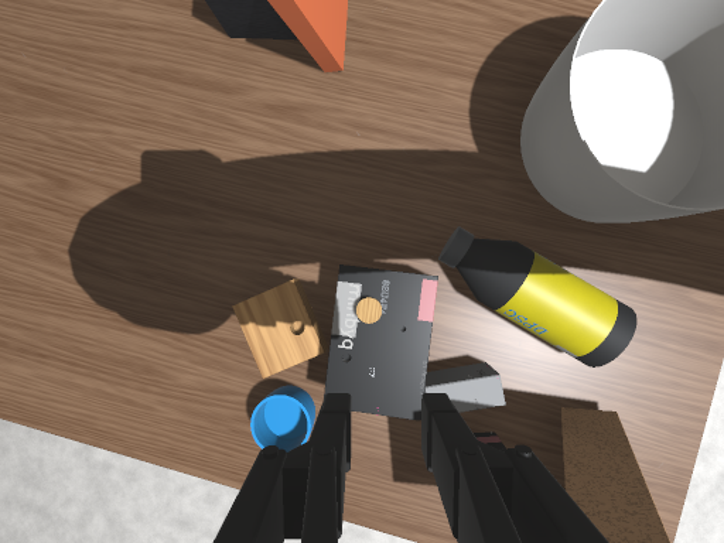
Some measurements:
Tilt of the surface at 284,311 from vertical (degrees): 90 deg
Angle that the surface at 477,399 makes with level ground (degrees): 0 deg
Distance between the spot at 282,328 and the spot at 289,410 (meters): 0.074 m
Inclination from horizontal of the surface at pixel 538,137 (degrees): 87 deg
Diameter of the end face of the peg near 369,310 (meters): 0.018 m
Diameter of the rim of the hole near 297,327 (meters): 0.012 m
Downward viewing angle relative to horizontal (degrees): 87 deg
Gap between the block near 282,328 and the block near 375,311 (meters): 0.007 m
